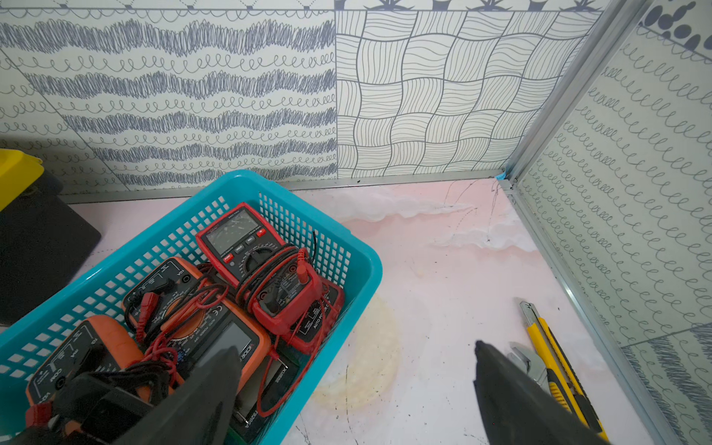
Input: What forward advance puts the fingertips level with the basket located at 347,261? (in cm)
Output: 19.7
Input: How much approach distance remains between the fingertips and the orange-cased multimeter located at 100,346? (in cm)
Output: 9.3
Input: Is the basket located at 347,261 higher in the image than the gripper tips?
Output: yes
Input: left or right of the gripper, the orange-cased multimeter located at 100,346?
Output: left
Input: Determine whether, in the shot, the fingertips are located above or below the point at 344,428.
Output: above
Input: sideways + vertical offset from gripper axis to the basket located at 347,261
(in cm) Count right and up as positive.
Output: [-0.9, -10.1]
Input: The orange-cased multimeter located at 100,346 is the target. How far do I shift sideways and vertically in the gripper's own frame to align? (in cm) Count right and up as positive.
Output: [-23.8, -11.8]
